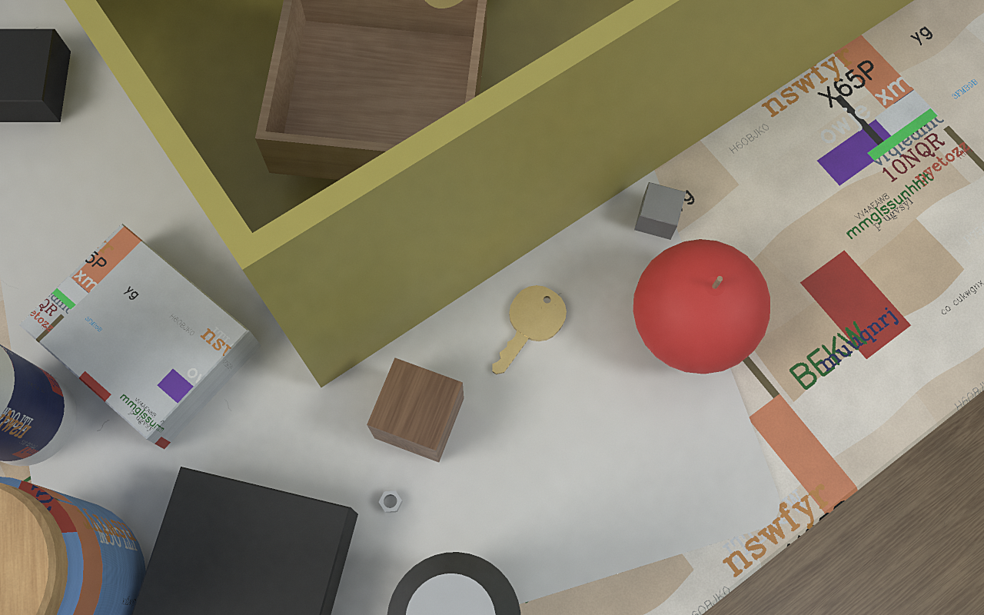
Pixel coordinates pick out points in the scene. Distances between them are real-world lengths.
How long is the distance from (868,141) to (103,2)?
43.4 centimetres

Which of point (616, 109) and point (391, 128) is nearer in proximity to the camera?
point (616, 109)

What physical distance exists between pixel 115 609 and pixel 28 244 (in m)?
0.203

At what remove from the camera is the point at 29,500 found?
1.231 feet

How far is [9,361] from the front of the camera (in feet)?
1.386

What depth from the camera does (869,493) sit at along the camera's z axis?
1.380m

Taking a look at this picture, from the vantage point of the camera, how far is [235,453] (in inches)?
18.95

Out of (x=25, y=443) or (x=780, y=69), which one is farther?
(x=780, y=69)

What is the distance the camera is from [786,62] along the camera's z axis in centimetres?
51.5

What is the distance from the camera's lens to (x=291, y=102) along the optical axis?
1.661ft

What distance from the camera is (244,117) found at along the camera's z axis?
535 millimetres

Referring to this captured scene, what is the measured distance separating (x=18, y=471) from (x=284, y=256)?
231 millimetres

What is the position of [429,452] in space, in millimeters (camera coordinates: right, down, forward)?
(-29, 68, 461)

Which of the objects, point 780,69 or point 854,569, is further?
point 854,569

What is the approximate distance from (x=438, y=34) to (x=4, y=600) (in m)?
0.335

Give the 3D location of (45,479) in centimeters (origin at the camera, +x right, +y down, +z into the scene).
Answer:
(-21.6, 8.3, 47.6)

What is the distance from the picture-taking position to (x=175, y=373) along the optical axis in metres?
0.464
